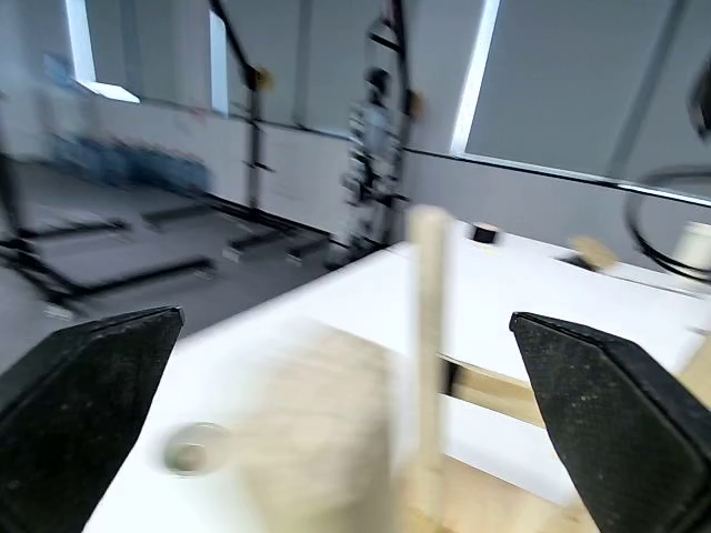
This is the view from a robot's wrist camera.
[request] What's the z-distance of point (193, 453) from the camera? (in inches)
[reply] 11.7
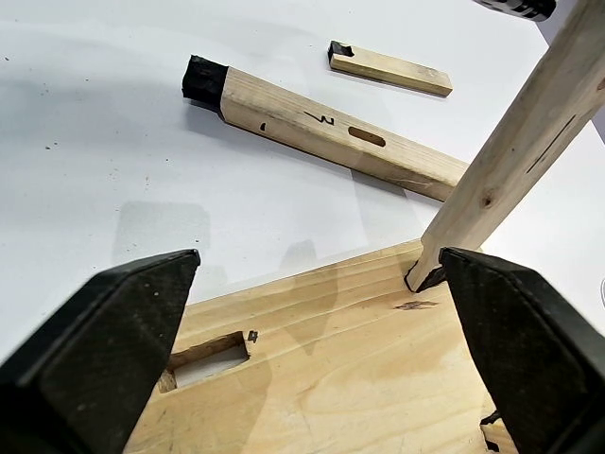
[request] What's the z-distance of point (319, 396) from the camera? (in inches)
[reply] 5.5
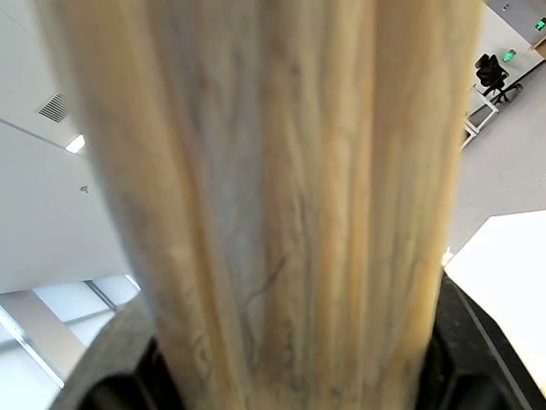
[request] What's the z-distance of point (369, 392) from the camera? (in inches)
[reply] 2.3
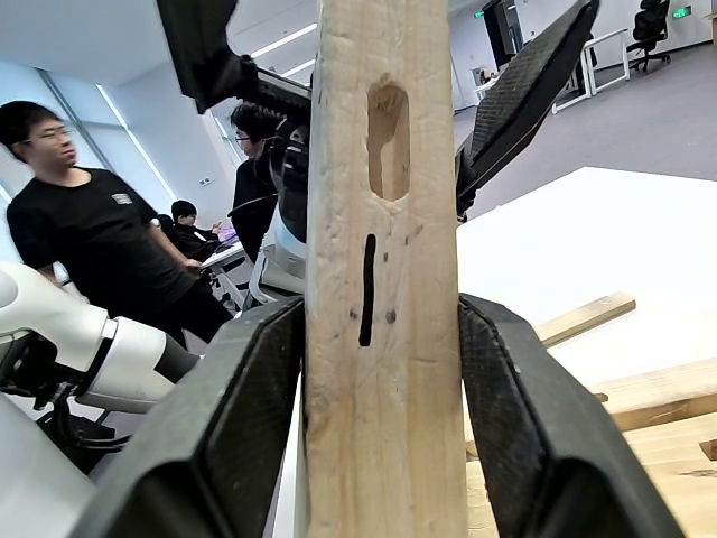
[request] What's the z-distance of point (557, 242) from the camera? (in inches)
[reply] 21.1
